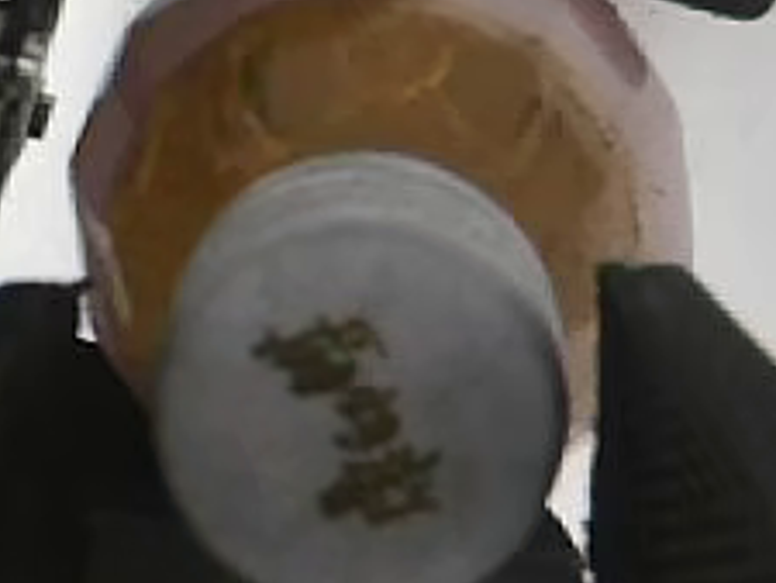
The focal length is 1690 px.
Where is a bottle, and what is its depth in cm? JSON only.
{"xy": [315, 129], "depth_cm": 14.5}
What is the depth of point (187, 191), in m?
0.146
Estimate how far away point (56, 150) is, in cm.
33.9
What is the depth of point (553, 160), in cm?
15.2
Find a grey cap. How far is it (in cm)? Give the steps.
Location: (360, 377)
Edges: (156, 381), (563, 381)
Apparent size = 563 − 156 = 407 px
True size ≈ 2.7 cm
Depth = focal length × true size / apparent size = 1690 × 2.7 / 407 = 11.2 cm
